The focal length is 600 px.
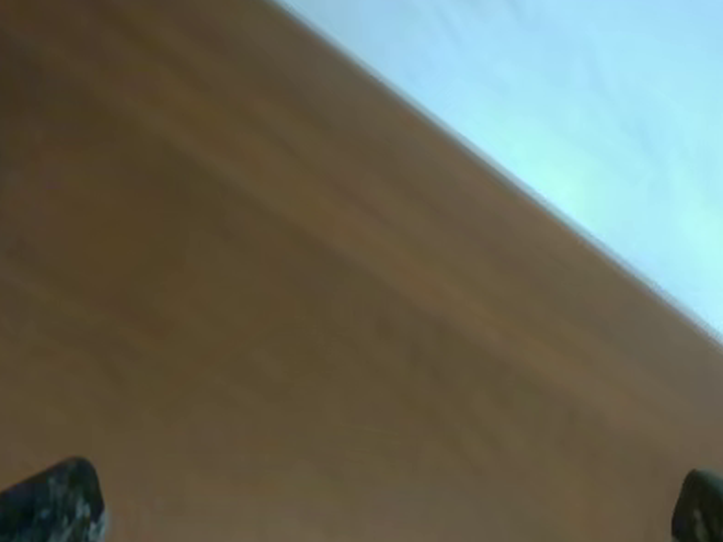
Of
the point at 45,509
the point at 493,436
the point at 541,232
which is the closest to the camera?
the point at 45,509

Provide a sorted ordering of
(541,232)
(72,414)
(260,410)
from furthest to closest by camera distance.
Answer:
(541,232)
(260,410)
(72,414)

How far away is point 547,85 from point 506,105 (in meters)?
0.039

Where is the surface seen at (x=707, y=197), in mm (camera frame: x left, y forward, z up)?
(-265, 440, 56)

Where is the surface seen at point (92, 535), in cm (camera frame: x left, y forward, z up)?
(4.2, 9.4, -4.1)

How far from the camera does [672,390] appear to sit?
543mm

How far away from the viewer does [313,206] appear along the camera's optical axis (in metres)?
0.439

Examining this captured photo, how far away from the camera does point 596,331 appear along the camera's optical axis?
1.716 ft

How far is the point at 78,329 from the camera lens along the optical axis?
354mm

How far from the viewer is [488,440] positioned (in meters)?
0.447

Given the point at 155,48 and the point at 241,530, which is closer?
the point at 241,530

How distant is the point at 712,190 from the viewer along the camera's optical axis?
43.1 cm

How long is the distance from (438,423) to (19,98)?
346mm

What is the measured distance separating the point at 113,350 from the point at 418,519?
9.01 inches

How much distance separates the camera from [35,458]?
12.94 inches

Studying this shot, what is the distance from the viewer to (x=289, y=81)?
458 millimetres

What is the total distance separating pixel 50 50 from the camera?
1.283 feet

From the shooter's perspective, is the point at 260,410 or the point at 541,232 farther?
the point at 541,232

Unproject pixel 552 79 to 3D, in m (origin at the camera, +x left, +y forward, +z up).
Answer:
(-0.134, 0.413, 0.134)

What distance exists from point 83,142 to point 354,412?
0.245m

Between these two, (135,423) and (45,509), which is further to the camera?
(135,423)

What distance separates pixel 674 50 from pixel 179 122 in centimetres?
32.2

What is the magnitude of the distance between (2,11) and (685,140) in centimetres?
45.5
